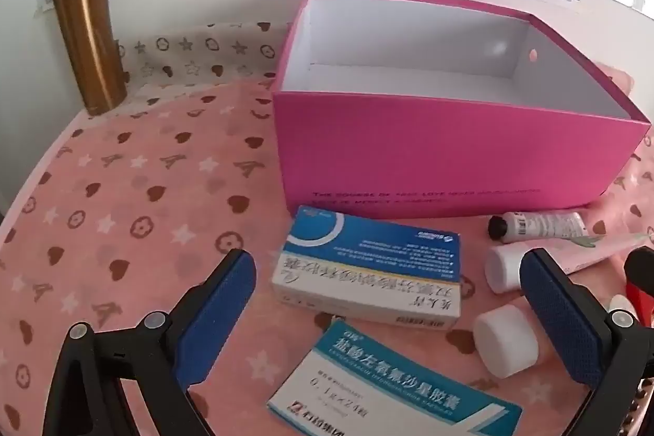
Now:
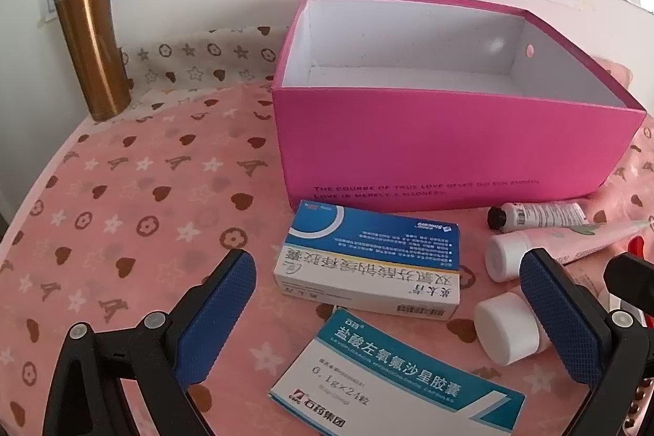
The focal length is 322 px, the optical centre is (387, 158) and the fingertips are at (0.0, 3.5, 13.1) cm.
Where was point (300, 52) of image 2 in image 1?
[300, 51]
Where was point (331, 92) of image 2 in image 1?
[334, 97]
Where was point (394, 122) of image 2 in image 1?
[394, 129]
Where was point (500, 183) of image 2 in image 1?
[501, 191]
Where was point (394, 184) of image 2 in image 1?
[395, 191]
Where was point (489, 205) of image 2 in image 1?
[490, 214]
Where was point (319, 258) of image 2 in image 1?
[318, 267]
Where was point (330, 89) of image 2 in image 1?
[333, 94]
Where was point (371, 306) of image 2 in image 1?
[370, 316]
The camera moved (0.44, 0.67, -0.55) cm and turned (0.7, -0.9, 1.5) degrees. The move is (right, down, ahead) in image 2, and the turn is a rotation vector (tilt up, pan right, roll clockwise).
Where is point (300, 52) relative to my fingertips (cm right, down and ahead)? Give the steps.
Match in image 1: (300, 51)
Lens distortion: small
Without the rotation = (300, 51) rotated by (-0.7, 0.9, -1.5) degrees = (303, 58)
Shift in y = 58 - 52 = 6 px, too small to triangulate
Depth ~ 28.1 cm
Right of the camera ~ -8.2 cm
Down from the camera ~ -9.8 cm
From the fingertips = (right, down, depth) - fingertips = (-8.2, -9.8, 28.1) - (0.0, 3.5, 13.1) = (-8.2, -13.3, 15.0) cm
Between the fingers? no
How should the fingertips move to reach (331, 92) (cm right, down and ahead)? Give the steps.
Match in image 1: (334, 97)
Lens distortion: small
Without the rotation = (334, 97) rotated by (-0.7, 0.9, -1.5) degrees = (338, 103)
Shift in y = 103 - 92 = 11 px
Pixels from centre = 103 - 158 = -55 px
Depth = (focal length * move down - pixels from centre * move ahead) / shift = (322 * 0.67 - (-55) * (-0.55)) / 11 = (215.74 - 30.25) / 11 = 185.49 / 11 = 16.9 cm
Right of the camera = (x - centre x) * depth / focal length = (331 - 387) * 16.9 / 322 = -2.9 cm
Down from the camera = (y - centre y) * depth / focal length = (92 - 158) * 16.9 / 322 = -3.5 cm
From the fingertips = (right, down, depth) - fingertips = (-2.9, -3.5, 16.9) - (0.0, 3.5, 13.1) = (-2.9, -7.0, 3.8) cm
Between the fingers? no
